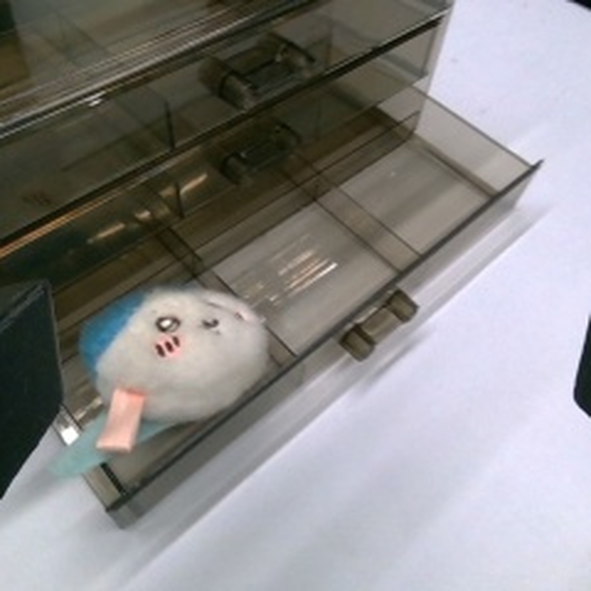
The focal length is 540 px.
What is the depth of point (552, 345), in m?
0.225
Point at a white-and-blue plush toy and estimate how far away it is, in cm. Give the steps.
Location: (176, 341)
Opposite edges: (116, 300), (171, 424)
Span in the image = √((171 - 116)² + (424 - 300)²) = 136 px
Physical span ≈ 4.5 cm
Depth = focal length · physical span / span in the image = 540 · 4.5 / 136 = 17.9 cm
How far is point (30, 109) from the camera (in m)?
0.130
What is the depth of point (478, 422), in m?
0.203
